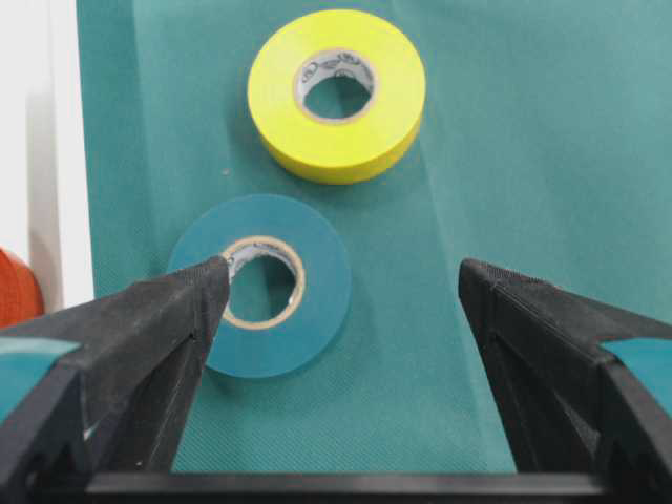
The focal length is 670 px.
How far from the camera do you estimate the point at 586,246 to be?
0.885ft

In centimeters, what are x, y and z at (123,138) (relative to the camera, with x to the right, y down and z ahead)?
(-9.1, -4.9, 29.9)

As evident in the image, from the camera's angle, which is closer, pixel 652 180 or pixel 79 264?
pixel 79 264

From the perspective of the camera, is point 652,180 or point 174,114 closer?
point 652,180

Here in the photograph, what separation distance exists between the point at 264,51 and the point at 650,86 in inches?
6.63

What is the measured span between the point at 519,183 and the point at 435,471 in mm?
122

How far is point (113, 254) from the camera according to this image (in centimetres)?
28.2

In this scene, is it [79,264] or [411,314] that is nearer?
[79,264]

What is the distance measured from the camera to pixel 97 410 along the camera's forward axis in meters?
0.10

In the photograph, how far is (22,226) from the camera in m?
0.29

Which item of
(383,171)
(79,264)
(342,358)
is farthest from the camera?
(383,171)

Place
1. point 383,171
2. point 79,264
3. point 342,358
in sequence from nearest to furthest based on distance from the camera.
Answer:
1. point 79,264
2. point 342,358
3. point 383,171

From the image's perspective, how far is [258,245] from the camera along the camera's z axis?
0.26 meters

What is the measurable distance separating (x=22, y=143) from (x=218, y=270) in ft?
0.62

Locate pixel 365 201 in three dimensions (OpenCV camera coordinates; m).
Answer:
(0.017, -0.020, 0.283)

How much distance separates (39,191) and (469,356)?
0.645 ft

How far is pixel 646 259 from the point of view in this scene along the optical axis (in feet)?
0.87

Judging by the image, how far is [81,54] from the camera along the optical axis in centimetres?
31.4

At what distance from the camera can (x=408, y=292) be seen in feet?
0.88

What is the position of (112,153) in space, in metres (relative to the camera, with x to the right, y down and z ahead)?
(-0.095, -0.042, 0.297)

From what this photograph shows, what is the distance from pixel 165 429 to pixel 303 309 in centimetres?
12.5

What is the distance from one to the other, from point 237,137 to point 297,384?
0.11m

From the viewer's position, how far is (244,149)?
0.964 ft
